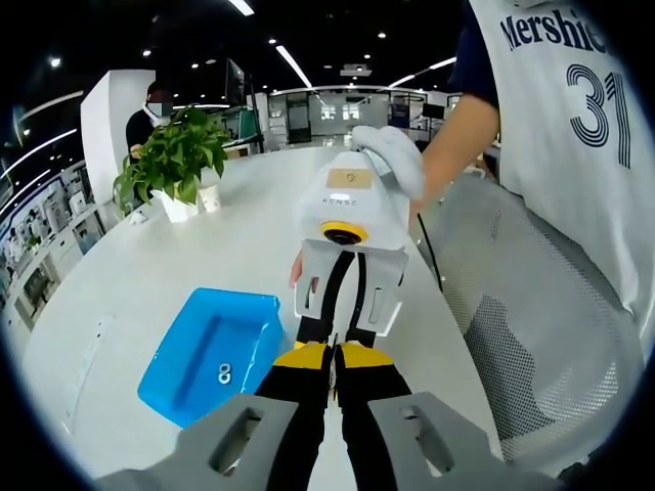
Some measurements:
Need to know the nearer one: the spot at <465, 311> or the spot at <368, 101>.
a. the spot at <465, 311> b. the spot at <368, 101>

a. the spot at <465, 311>

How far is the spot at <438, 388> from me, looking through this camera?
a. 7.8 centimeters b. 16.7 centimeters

b. 16.7 centimeters

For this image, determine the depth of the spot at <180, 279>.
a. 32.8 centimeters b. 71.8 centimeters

a. 32.8 centimeters

